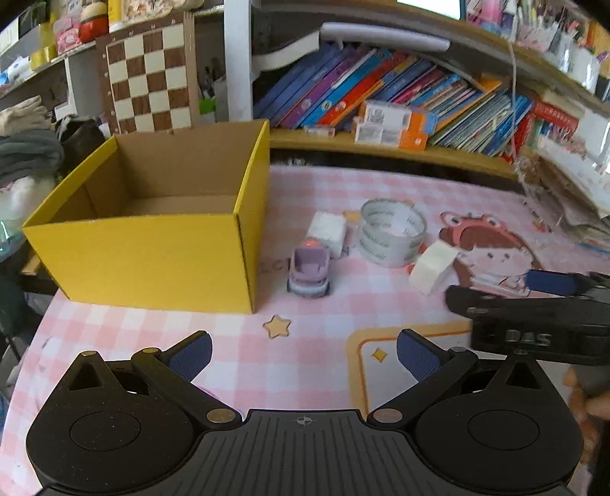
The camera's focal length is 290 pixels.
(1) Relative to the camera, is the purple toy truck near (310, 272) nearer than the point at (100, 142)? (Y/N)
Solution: Y.
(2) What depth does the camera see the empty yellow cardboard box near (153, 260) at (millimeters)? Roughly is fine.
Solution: About 213mm from the camera.
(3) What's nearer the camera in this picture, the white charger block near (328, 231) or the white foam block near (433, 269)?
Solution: I'd say the white foam block.
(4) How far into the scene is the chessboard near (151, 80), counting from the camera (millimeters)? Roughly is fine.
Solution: Depth: 289mm.
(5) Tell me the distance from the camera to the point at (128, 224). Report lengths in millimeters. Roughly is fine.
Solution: I'd estimate 187mm.
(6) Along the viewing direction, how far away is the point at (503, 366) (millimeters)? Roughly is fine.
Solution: I'd say 70mm.
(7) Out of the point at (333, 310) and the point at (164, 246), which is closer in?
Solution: The point at (164, 246) is closer.
